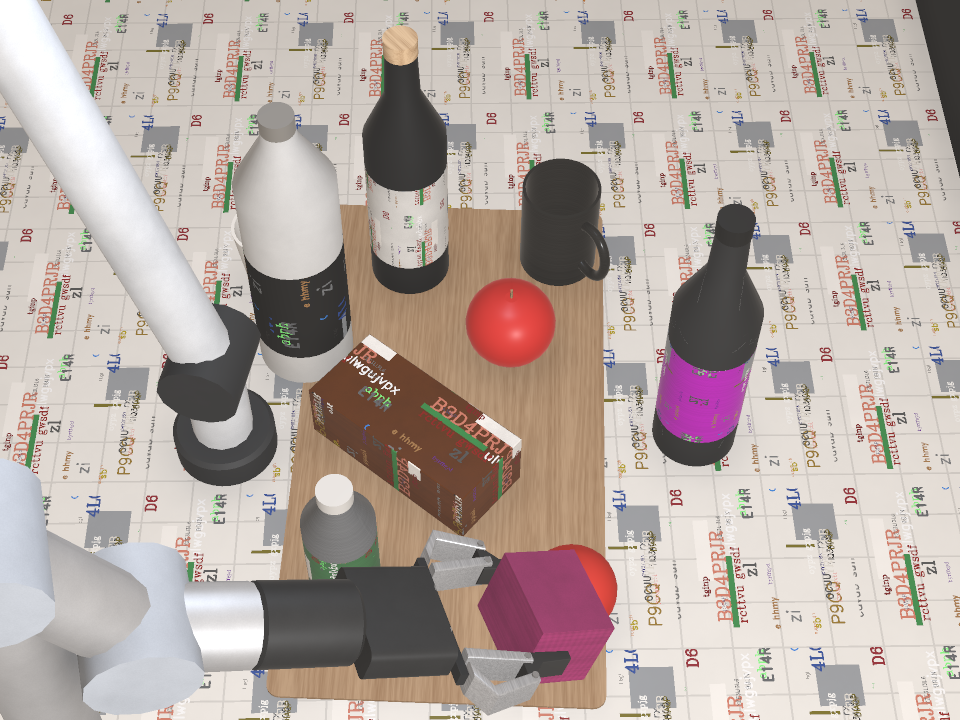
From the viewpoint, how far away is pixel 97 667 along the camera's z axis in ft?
2.998

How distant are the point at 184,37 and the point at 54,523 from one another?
2.030 ft

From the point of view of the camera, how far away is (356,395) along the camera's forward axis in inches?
56.92

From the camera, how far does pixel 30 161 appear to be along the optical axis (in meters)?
1.697

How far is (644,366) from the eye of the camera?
5.080 ft

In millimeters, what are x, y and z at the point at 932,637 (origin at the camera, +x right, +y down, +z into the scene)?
(384, 235, 1386)

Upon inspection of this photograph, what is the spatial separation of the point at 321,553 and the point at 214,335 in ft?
0.657

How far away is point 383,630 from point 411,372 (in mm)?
479

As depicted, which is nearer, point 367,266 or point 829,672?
point 829,672

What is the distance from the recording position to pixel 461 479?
4.579ft

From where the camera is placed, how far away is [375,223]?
1.530 meters

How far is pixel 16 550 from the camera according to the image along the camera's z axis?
82.6cm

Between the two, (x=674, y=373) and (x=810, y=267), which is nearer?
(x=674, y=373)

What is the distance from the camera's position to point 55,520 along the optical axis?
144.8cm

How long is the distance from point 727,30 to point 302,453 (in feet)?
2.327

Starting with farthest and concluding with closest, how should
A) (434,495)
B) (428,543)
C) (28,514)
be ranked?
(434,495) > (428,543) > (28,514)

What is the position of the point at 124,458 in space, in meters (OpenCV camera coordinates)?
(-0.323, 0.090, 1.486)

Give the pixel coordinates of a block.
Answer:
(546,609)
